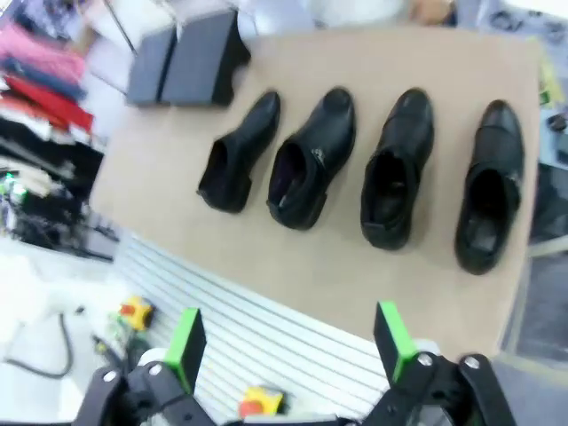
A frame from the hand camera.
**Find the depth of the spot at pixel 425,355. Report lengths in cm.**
9.4 cm

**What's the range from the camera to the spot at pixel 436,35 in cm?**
51.6 cm

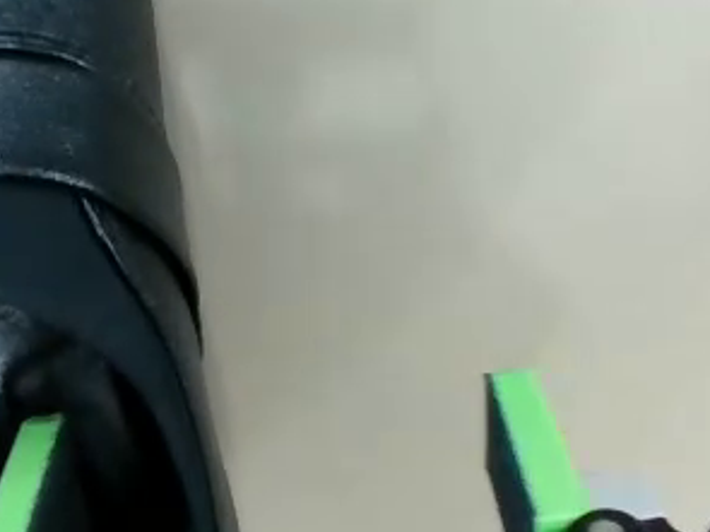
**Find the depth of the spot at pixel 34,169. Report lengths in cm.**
12.3 cm

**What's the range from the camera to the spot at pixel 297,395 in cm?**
22.9 cm

